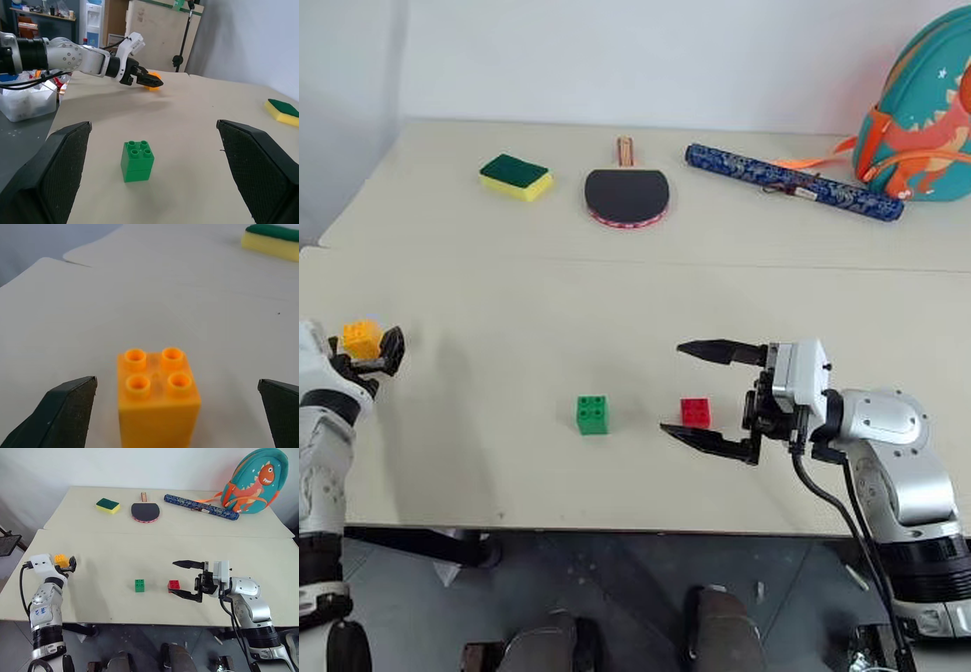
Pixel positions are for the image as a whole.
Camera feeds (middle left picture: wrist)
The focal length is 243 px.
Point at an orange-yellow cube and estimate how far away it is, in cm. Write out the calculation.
Location: (157, 407)
Endpoints: (117, 404), (200, 401)
Span in the image = sqrt((200 - 117)**2 + (404 - 401)**2) = 83 px
True span ~ 3.2 cm
Distance = focal length * true span / span in the image = 243 * 3.2 / 83 = 9.4 cm
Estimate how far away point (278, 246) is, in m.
0.365
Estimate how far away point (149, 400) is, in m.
0.095
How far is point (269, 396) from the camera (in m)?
0.093
